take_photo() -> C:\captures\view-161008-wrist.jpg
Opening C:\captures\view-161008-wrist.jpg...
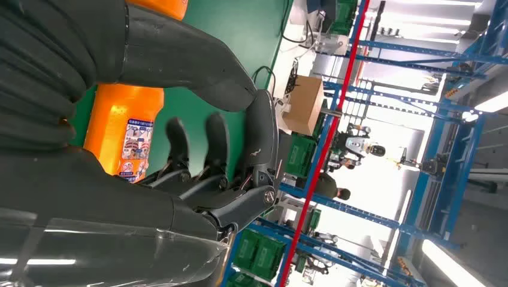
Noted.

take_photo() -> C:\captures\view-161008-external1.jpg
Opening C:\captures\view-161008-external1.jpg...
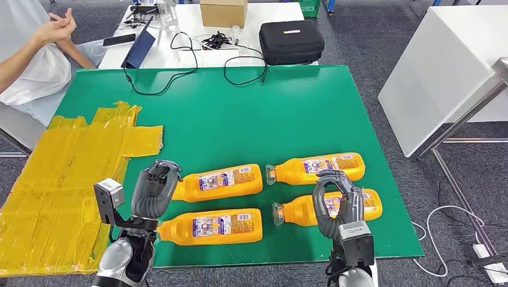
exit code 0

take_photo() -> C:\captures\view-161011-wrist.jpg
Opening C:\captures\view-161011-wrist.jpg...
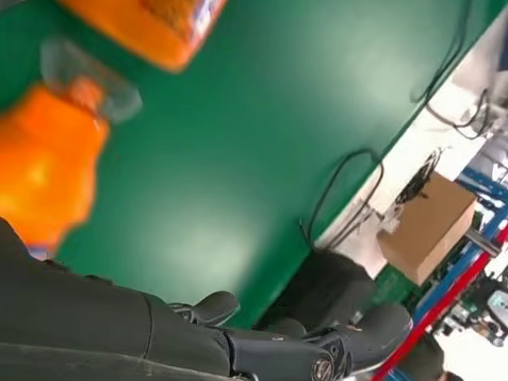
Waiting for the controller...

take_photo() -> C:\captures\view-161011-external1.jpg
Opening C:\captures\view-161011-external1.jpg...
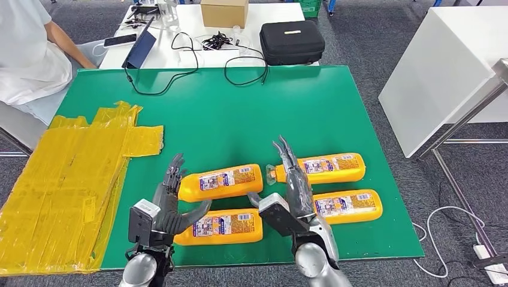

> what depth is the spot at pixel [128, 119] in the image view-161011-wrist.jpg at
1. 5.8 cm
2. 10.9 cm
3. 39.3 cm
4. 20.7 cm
3
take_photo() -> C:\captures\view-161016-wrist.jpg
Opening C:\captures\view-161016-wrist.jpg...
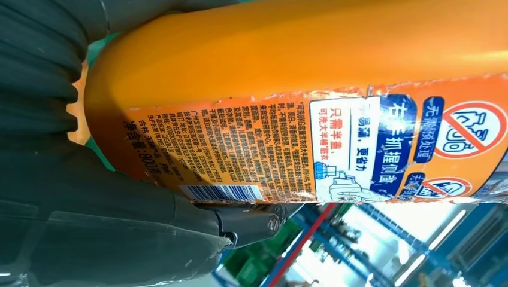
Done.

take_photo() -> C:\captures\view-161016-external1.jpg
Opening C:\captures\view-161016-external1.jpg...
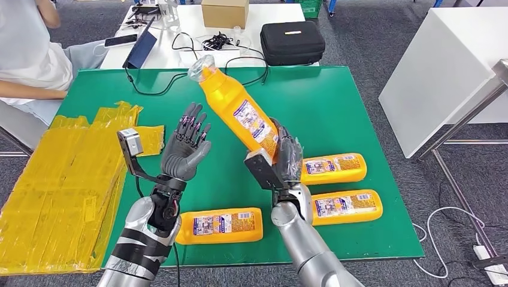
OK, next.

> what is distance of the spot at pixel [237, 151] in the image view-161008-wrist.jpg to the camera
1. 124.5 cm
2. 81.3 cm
2
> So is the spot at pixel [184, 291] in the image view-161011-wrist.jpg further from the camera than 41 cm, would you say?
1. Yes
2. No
1
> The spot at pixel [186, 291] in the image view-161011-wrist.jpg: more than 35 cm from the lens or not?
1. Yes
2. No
1
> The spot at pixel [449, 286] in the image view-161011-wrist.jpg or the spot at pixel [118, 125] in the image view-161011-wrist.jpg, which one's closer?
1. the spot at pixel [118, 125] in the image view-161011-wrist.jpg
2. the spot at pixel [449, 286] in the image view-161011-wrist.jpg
1
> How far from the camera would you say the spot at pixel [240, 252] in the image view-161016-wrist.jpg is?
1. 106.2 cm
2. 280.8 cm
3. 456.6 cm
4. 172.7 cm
2
